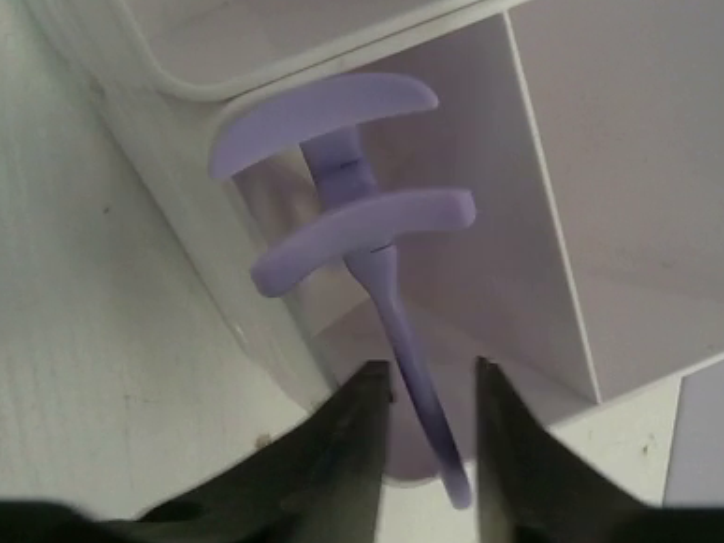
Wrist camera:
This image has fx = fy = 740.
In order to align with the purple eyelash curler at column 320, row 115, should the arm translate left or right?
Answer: left
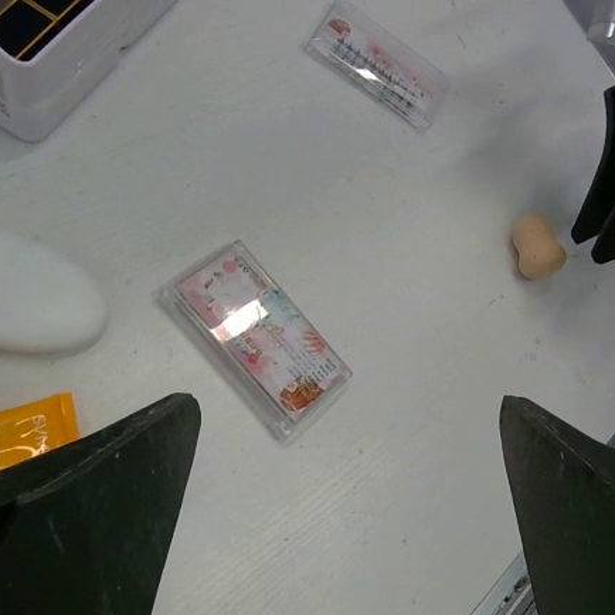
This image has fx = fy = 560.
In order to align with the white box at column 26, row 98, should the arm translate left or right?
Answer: left
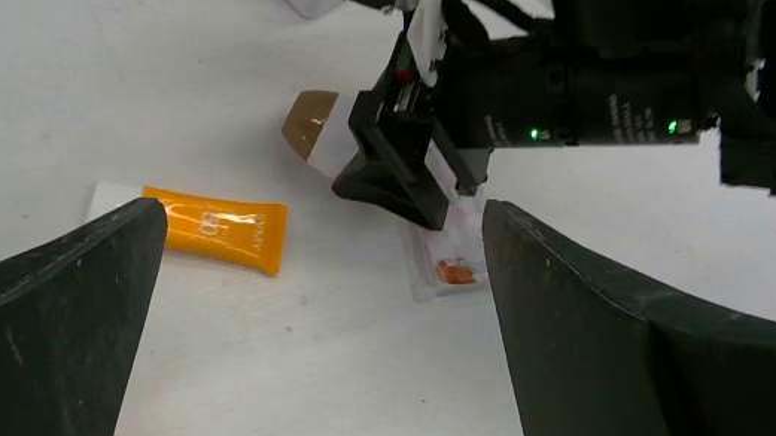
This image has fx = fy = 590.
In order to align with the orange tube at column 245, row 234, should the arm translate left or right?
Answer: left
